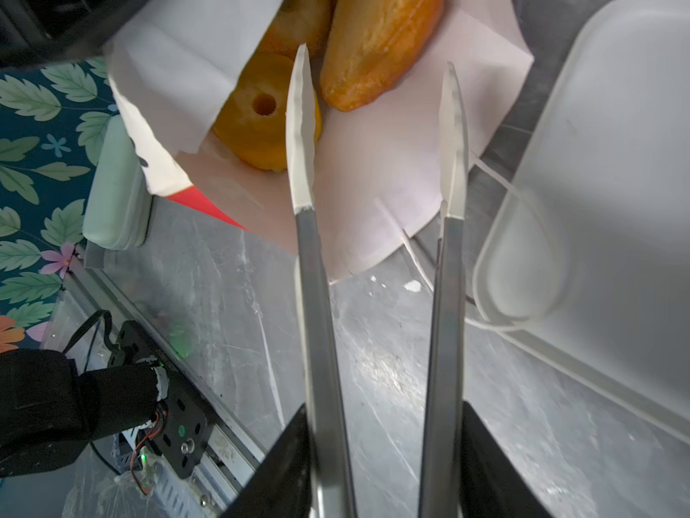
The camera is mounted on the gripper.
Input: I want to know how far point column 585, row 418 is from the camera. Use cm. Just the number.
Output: 16.0
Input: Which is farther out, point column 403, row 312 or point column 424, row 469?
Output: point column 403, row 312
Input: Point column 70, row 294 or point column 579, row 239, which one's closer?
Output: point column 579, row 239
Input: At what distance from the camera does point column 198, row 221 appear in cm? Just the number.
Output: 38.7
